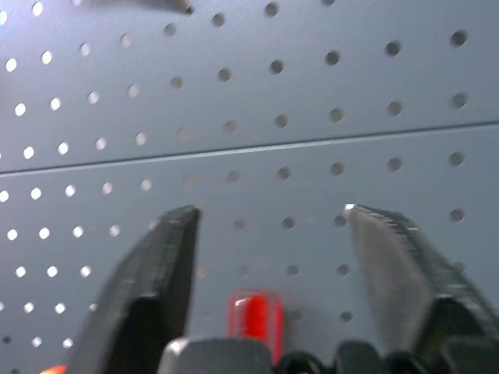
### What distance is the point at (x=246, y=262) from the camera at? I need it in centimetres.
16.1 cm

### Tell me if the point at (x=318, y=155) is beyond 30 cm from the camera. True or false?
false

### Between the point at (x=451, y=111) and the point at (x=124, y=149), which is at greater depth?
the point at (x=124, y=149)

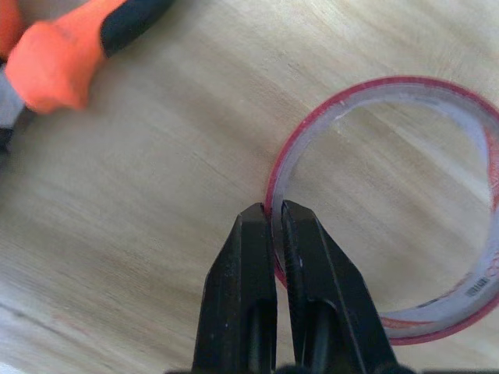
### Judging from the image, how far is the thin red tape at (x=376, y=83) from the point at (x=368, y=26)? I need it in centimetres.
1.9 cm

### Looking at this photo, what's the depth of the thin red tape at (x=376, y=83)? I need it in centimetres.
10.5 cm

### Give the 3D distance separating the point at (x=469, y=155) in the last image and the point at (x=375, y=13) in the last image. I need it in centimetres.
6.0 cm

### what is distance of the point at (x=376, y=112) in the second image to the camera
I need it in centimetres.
10.6 cm

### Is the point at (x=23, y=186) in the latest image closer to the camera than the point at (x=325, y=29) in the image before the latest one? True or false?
true

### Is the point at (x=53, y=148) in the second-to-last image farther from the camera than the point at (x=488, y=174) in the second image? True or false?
true

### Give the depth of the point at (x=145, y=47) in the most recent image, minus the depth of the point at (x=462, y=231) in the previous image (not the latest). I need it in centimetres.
-4.8 cm

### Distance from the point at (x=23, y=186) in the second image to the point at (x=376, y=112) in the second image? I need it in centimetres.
12.0 cm

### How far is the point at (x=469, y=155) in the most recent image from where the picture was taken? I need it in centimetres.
10.9 cm

